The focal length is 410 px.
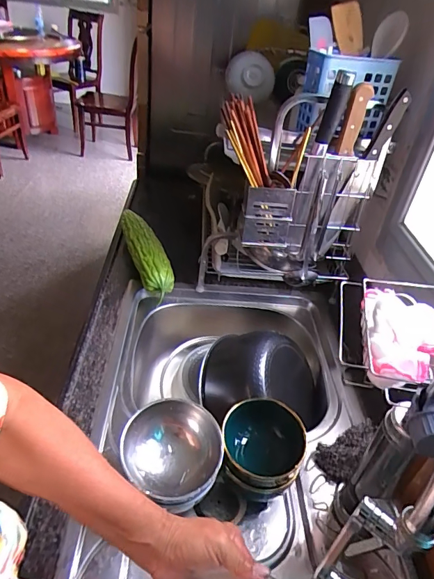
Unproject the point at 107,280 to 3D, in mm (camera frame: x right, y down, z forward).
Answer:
(-233, -19, 862)

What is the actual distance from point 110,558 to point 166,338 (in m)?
0.559

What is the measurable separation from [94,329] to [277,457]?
39.4 cm

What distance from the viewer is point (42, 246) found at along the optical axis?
2.247 metres

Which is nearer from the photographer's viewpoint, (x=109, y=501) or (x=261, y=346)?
(x=109, y=501)

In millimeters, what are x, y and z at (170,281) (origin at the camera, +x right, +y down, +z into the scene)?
(-93, -16, 806)

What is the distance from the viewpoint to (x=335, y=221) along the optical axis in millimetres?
740

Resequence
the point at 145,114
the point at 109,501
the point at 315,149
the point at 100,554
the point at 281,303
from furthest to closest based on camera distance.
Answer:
the point at 145,114
the point at 281,303
the point at 315,149
the point at 100,554
the point at 109,501

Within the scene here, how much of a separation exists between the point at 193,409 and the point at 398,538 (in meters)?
0.299

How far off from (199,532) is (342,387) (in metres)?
0.408

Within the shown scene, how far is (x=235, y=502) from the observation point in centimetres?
54.4

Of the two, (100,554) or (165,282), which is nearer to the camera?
(100,554)

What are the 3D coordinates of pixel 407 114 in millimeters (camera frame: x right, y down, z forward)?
(309, -284, 657)

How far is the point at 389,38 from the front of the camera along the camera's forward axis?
73.4 centimetres

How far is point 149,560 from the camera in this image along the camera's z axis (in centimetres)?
37.8

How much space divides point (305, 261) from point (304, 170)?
159 mm

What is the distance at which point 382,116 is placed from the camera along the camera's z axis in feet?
2.175

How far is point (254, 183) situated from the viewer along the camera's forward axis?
0.670 m

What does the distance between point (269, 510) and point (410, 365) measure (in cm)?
28.4

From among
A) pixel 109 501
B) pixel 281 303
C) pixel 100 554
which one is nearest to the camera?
pixel 109 501

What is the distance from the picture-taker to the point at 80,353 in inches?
27.26

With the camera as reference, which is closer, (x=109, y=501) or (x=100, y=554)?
(x=109, y=501)

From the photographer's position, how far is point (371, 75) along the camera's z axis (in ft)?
2.122
